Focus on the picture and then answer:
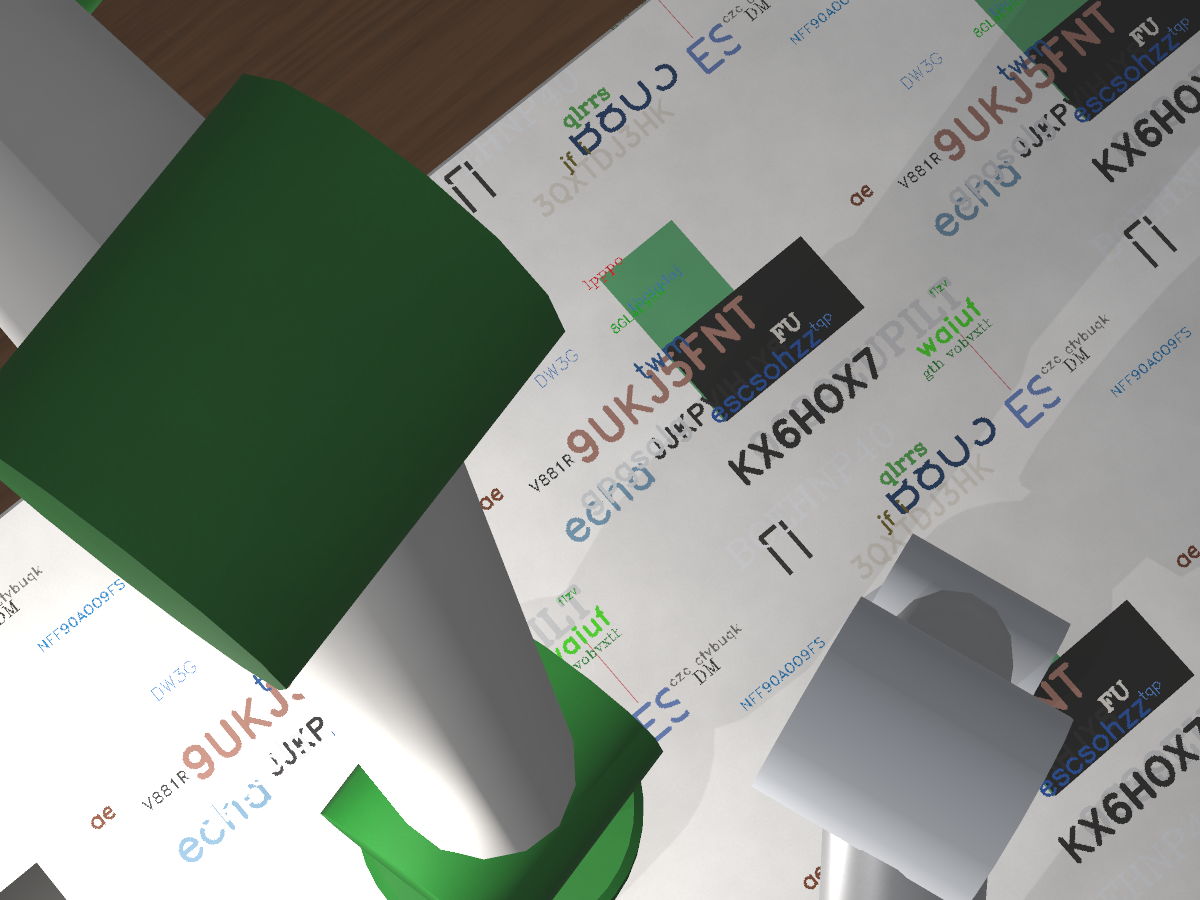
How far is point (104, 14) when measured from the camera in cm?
206.1

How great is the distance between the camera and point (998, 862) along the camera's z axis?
1.29 meters

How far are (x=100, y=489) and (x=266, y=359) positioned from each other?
43 mm

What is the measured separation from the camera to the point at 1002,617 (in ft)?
3.88

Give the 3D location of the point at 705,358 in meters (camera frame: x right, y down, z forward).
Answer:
(0.047, -0.041, 1.336)

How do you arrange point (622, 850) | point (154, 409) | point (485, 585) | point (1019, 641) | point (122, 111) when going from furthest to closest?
point (622, 850) > point (1019, 641) > point (485, 585) > point (122, 111) > point (154, 409)

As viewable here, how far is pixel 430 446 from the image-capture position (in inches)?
25.14

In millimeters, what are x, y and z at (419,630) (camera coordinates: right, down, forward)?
(-46, 46, 774)

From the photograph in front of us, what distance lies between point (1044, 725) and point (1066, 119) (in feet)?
1.78

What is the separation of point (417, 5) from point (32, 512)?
0.82 m

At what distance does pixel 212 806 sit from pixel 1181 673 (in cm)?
42.2

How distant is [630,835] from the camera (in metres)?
1.25

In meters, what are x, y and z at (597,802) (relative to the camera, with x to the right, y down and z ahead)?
(-0.001, 0.134, 1.149)

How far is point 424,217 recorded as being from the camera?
626mm

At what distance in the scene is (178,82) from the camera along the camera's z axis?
6.726 ft

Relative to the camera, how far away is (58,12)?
0.76 metres

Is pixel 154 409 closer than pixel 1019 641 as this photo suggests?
Yes

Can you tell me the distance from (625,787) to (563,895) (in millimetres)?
105

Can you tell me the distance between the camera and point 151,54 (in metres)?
2.06

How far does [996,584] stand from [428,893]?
0.26 m

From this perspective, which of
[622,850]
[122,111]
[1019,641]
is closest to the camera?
[122,111]

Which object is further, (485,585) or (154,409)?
(485,585)

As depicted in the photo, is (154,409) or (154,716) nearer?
(154,409)
